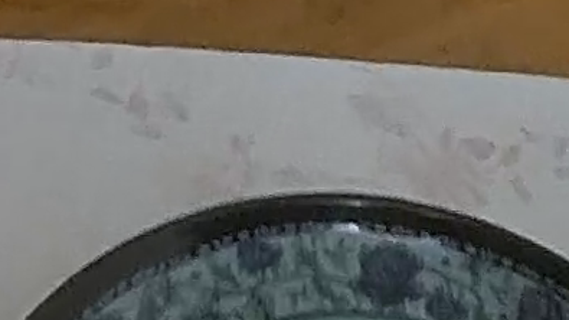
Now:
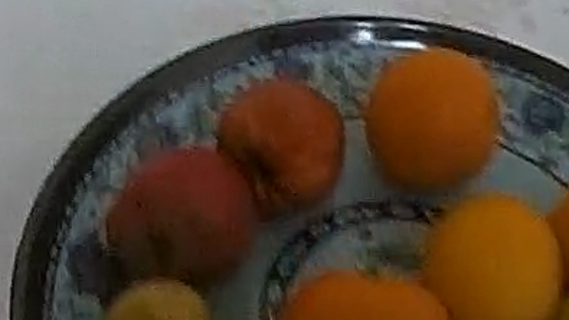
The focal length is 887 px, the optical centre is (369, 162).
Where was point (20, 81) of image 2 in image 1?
out of view
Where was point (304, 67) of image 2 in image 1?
[272, 252]
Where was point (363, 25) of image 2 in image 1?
[343, 205]
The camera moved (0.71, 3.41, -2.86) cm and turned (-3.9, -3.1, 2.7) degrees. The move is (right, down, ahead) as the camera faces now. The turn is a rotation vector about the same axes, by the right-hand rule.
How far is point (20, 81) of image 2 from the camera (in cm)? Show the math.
Same point in image 1: out of view, so can't triangulate
Depth ≈ 24.4 cm
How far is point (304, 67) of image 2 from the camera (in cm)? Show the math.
Same point in image 1: (272, 252)
Lens distortion: small
With the camera's turn undone = (272, 252) rotated by (3.9, 3.1, -2.7) degrees = (324, 194)
Disparity in y = 194 − 67 = 127 px
Pixels from centre = 194 − 162 = 32 px
Depth = (focal length × move down − pixels from centre × move ahead) ÷ disparity = (887 × 3.41 − 32 × (-2.86)) ÷ 127 = (3024.67 − (-91.52)) ÷ 127 = 3116.19 ÷ 127 = 24.5 cm
